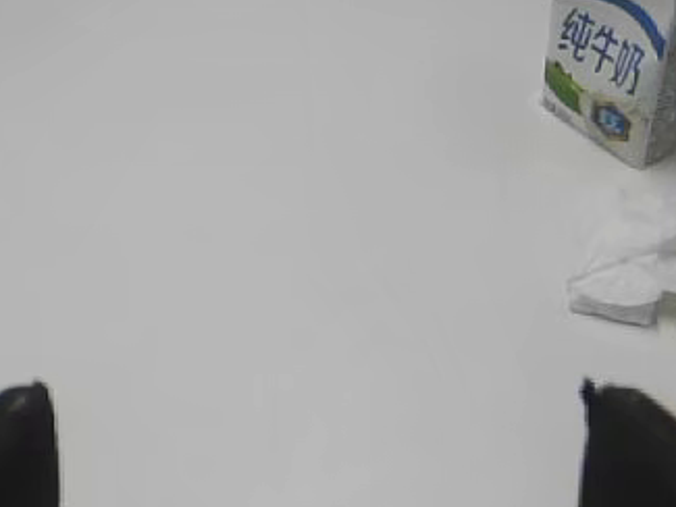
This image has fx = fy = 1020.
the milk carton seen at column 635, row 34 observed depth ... 0.45 m
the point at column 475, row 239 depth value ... 0.46 m
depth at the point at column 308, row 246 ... 0.47 m
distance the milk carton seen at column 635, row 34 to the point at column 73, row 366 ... 0.28 m
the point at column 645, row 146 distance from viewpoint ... 0.48 m
